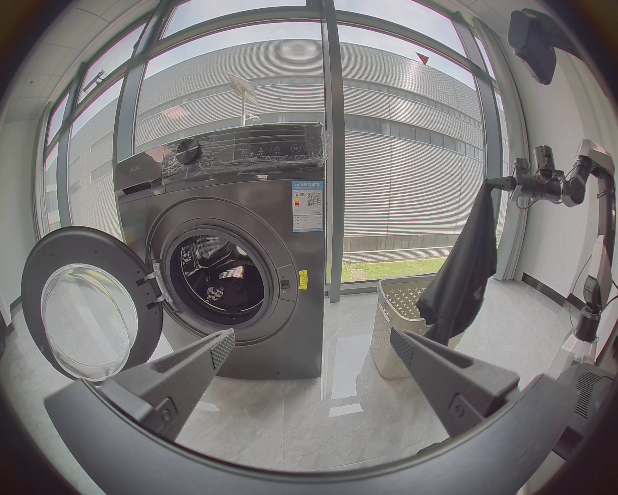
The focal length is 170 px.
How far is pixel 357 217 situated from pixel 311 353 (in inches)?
31.39

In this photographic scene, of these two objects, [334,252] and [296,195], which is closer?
[296,195]

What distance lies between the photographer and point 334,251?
96.2 centimetres

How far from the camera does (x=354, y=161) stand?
0.90 m

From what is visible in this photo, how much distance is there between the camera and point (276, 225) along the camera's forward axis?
0.37 m

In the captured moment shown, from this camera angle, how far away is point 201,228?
1.176ft

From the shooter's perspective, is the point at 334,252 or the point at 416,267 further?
the point at 416,267

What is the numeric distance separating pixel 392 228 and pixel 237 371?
1167 mm

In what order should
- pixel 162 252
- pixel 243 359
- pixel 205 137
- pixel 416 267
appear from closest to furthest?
pixel 205 137
pixel 162 252
pixel 243 359
pixel 416 267

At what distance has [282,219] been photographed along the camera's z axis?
0.36 meters

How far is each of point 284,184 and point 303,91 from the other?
2.963 feet

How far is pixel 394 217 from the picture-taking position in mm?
1034

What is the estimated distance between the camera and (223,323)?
0.46 meters

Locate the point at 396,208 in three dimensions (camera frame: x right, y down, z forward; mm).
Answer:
(581, -249, 1014)

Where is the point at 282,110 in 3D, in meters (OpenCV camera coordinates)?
(-0.153, -0.791, 0.808)

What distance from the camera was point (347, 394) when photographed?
1.640 feet

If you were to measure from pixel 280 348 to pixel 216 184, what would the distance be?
507 millimetres
